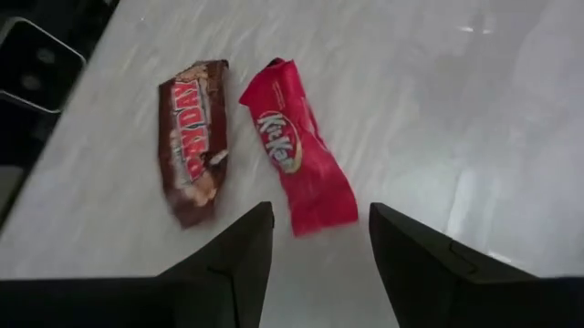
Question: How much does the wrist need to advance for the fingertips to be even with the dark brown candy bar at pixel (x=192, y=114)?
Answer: Around 4.5 cm

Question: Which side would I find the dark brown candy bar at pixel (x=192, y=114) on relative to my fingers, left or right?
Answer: Left

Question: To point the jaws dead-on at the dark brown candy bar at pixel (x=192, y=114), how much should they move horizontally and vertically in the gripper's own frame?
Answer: 5.9 cm left / 2.9 cm up

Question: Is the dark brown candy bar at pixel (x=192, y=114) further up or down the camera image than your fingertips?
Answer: Up

